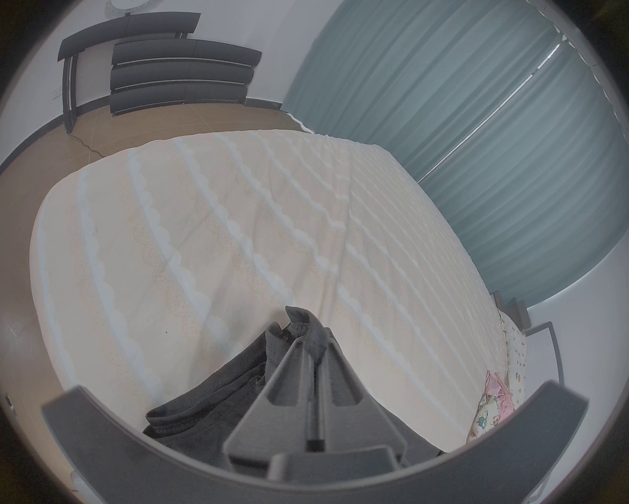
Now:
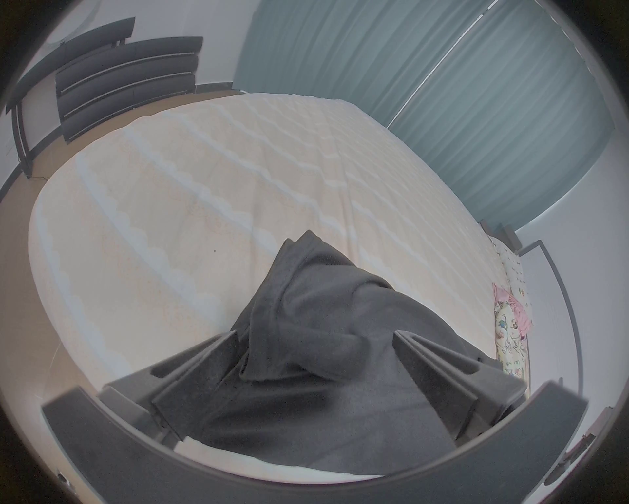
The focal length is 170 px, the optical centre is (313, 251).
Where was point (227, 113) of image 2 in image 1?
[239, 154]
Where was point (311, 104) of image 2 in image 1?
[340, 150]
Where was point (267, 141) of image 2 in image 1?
[268, 197]
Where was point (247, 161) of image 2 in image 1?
[234, 224]
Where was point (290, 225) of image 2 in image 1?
[251, 317]
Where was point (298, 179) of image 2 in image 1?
[284, 255]
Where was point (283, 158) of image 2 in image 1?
[277, 223]
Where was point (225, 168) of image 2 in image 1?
[206, 231]
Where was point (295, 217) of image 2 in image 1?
[260, 308]
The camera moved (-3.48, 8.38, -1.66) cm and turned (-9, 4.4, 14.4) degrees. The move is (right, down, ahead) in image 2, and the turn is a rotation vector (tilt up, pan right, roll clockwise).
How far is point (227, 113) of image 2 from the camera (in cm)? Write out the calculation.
In image 1: (239, 154)
Lens distortion: too large to triangulate
Depth ≈ 23.4 cm
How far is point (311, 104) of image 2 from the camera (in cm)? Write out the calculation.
In image 1: (340, 150)
Lens distortion: too large to triangulate
Depth ≈ 47.4 cm
